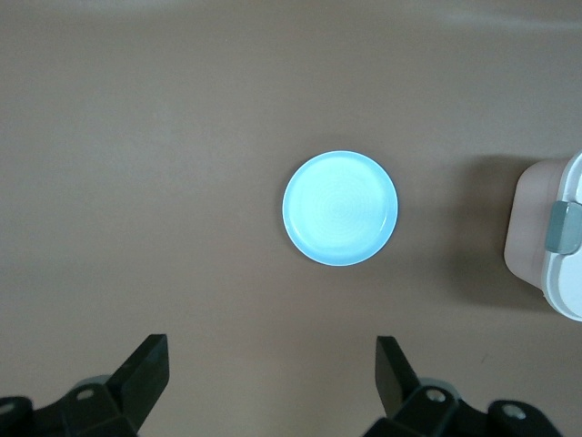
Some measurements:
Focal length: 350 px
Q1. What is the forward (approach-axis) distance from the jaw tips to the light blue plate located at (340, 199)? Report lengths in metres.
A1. 0.424 m

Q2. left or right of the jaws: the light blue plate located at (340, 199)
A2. right

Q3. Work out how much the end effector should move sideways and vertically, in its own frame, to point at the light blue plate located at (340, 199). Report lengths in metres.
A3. right 0.086 m; up 0.062 m

